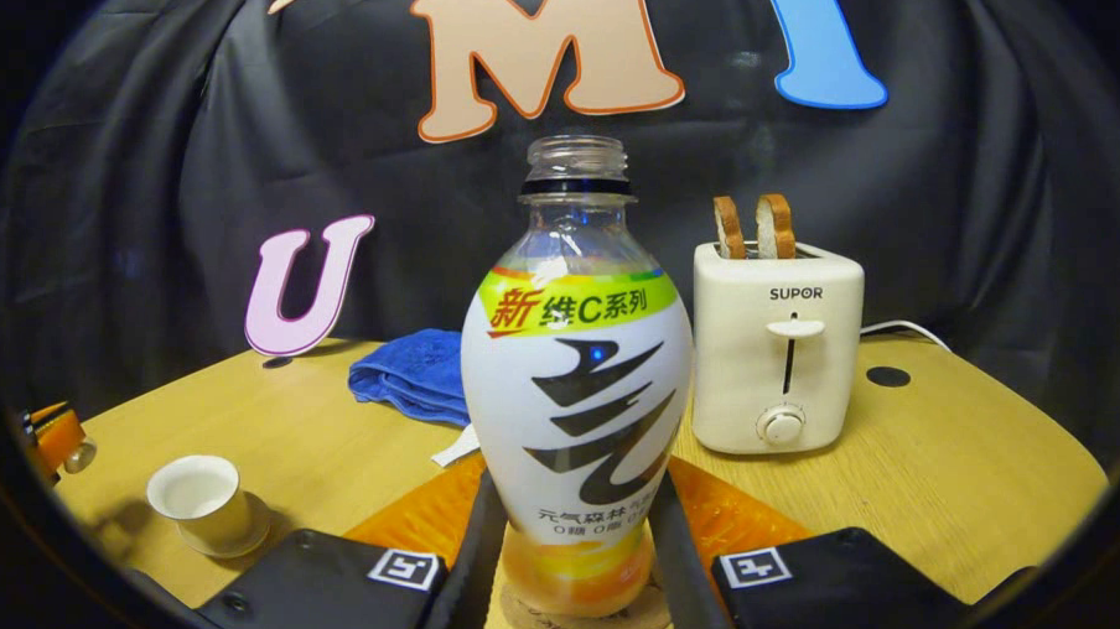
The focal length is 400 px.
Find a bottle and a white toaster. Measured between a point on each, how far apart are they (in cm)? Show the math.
Bottle: pixel (577, 328), depth: about 8.2 cm
White toaster: pixel (776, 325), depth: about 25.9 cm
Offset in the image plane: about 13.9 cm
Depth offset = 25.9 - 8.2 = 17.7 cm
Total distance = sqrt(offset in the image plane^2 + depth offset^2) = sqrt(13.9^2 + 17.7^2) = 22.5 cm
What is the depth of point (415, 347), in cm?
51.8
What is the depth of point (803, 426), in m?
0.271
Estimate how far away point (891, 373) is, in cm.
38.5
